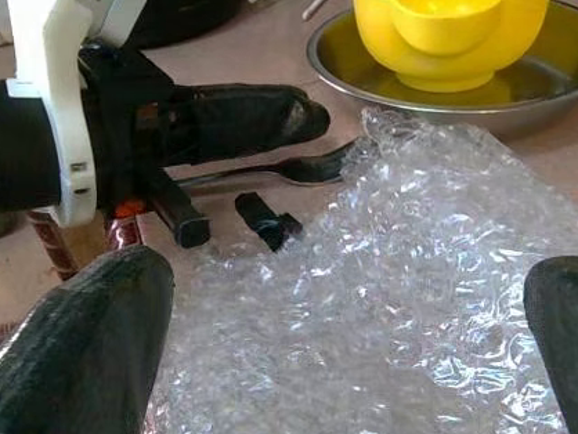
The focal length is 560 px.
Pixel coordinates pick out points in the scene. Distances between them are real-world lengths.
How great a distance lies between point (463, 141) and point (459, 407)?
0.305ft

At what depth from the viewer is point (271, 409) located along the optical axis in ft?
0.482

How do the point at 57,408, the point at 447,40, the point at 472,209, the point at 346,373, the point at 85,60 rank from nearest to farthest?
the point at 57,408
the point at 346,373
the point at 472,209
the point at 85,60
the point at 447,40

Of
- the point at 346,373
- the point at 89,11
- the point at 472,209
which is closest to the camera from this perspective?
the point at 346,373

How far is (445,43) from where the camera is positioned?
262 mm

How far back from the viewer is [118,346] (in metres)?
0.076

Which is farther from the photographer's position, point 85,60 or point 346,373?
point 85,60

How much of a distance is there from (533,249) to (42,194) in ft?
0.550

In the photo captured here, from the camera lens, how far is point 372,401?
0.139 meters

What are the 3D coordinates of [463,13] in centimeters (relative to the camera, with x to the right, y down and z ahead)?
(7.9, -9.2, 25.2)

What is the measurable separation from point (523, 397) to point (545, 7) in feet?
0.756

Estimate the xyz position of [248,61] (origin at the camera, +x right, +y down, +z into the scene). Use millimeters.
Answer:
(-28, -109, 403)

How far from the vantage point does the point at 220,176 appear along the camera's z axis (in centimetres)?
28.0

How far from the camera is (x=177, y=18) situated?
42.0 centimetres

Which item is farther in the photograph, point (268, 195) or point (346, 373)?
point (268, 195)

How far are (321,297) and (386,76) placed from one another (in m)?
0.191

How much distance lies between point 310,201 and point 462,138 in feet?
0.294

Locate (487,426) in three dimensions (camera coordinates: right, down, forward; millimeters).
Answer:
(46, 48, 122)

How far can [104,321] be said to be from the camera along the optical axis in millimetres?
73

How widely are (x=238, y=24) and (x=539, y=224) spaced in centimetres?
35.9

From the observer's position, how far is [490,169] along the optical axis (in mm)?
178

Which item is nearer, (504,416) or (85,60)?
(504,416)

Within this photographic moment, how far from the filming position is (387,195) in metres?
0.185
